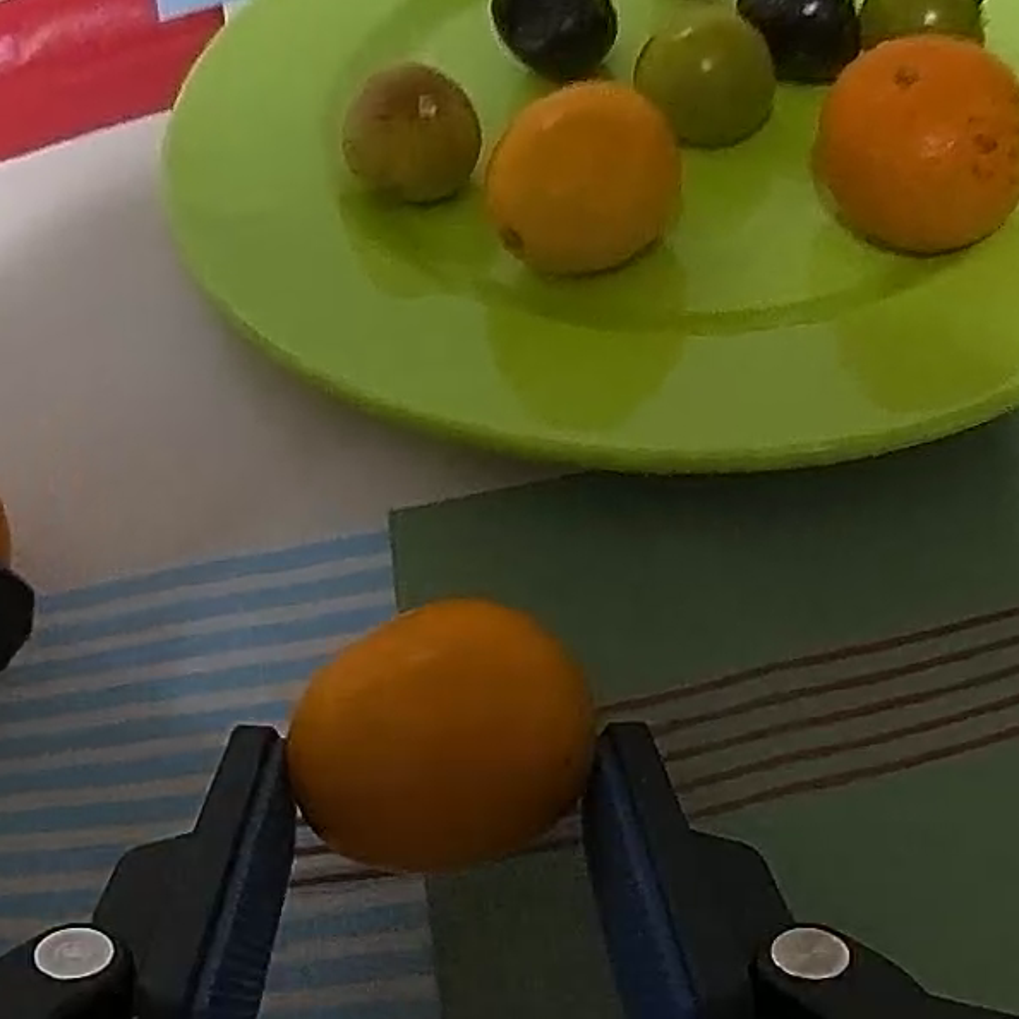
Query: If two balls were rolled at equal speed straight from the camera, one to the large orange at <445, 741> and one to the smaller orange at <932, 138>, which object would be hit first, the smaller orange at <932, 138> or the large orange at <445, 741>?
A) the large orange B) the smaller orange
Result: A
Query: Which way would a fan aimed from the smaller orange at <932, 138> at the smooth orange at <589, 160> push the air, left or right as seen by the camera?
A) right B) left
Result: B
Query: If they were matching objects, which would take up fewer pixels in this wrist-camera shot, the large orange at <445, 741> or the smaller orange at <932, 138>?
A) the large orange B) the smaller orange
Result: B
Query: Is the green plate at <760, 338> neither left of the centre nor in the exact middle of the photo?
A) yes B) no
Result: A
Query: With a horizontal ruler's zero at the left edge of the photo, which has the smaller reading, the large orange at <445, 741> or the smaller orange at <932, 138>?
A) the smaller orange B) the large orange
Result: B
